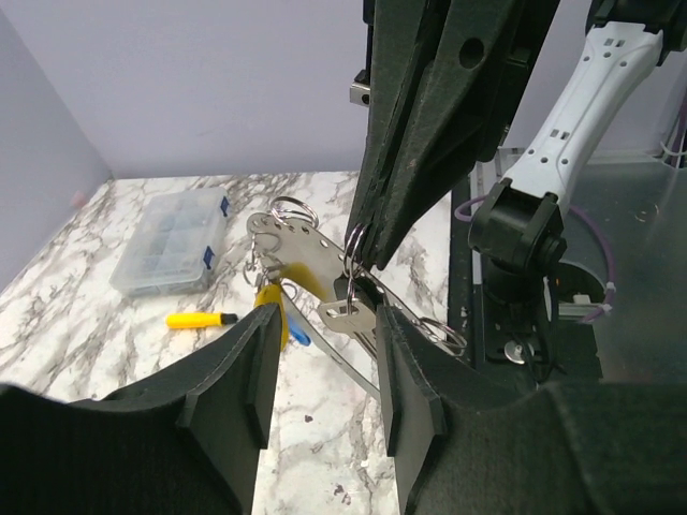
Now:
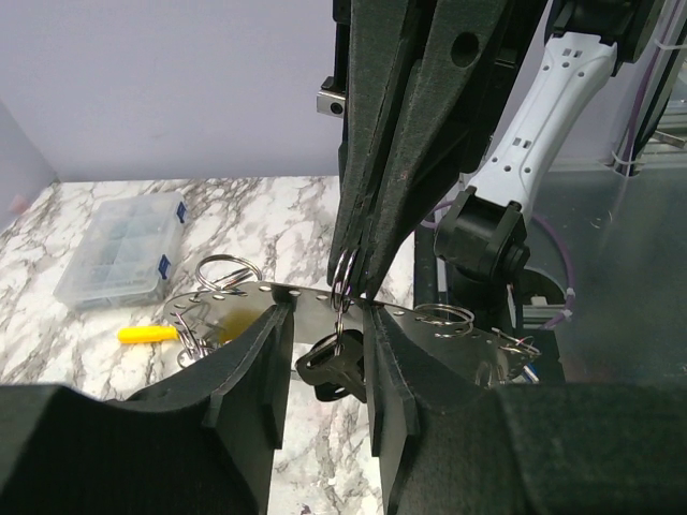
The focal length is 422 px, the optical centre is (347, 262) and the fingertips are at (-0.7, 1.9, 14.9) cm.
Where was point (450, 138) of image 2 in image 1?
[463, 131]
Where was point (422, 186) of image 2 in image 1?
[435, 173]
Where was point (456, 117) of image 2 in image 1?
[470, 111]
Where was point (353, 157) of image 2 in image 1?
[370, 146]
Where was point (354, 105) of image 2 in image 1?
[373, 101]
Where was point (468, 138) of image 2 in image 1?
[483, 130]
